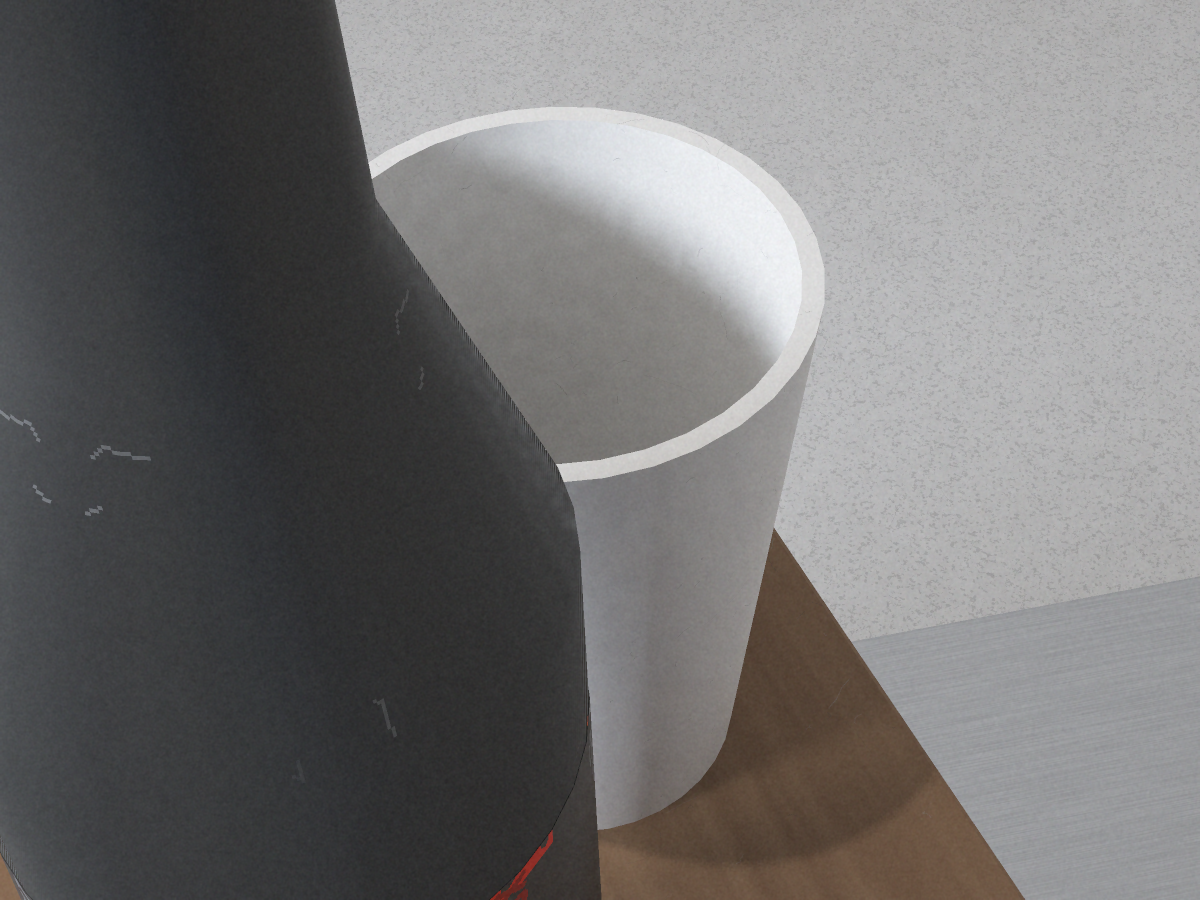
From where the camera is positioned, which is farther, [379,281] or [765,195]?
[765,195]

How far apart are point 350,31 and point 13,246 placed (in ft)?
5.478

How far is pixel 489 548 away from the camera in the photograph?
17.6 centimetres

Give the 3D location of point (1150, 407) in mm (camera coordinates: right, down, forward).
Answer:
(379, -29, 1457)

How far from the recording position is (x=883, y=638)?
0.578m

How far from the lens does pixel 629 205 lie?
1.015 ft

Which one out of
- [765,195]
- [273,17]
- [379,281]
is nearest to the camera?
[273,17]

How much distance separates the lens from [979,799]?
543 mm

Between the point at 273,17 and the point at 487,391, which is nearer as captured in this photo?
the point at 273,17

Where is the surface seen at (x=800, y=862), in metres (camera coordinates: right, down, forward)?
(0.031, 0.064, 0.328)

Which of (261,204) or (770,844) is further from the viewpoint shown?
(770,844)

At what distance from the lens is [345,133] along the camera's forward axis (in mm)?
152

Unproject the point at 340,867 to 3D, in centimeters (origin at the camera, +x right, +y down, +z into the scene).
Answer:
(-2.2, 3.5, 17.8)

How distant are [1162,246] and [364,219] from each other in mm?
1478

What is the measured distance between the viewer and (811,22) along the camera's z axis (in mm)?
1761

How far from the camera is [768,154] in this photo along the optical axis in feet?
5.412

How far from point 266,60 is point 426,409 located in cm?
3.7

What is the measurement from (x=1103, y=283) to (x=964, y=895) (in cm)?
127.0

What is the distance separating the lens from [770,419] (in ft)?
0.878

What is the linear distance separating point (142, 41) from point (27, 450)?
0.129 feet

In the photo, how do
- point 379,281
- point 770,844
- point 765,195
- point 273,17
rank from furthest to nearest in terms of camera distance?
1. point 770,844
2. point 765,195
3. point 379,281
4. point 273,17

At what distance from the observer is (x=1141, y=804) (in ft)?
1.774

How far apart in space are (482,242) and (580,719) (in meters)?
0.126
